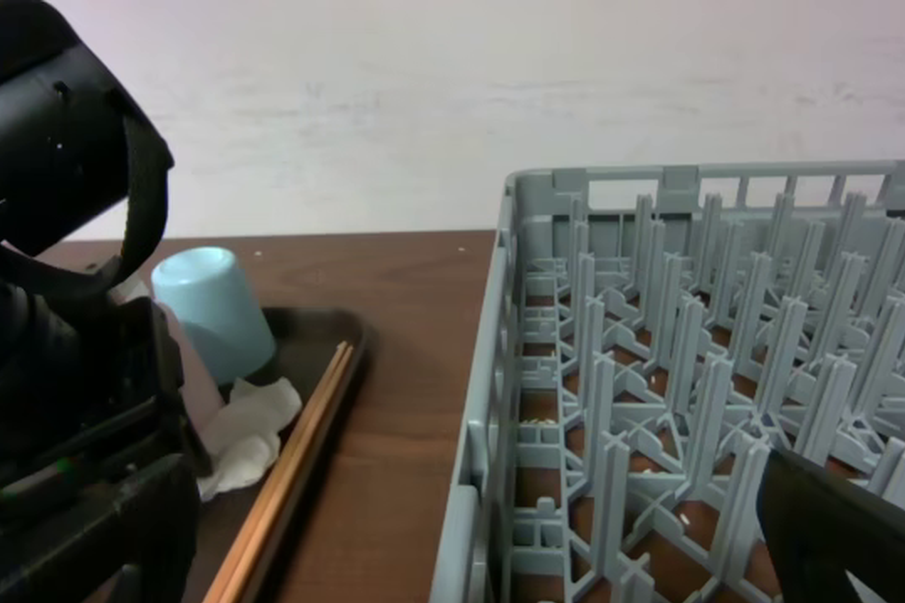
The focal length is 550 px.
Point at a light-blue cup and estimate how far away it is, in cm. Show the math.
Pixel: (202, 286)
Edge pixels: (183, 252), (244, 375)
Size in the image = √((244 − 183)² + (375 − 252)²) = 137 px
Real size ≈ 9.8 cm
Distance from the camera = focal length × real size / size in the image = 550 × 9.8 / 137 = 39.3 cm
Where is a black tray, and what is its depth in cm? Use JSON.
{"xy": [309, 330], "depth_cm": 45.2}
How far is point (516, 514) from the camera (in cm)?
26.9
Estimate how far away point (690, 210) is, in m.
0.471
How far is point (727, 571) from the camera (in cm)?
23.6
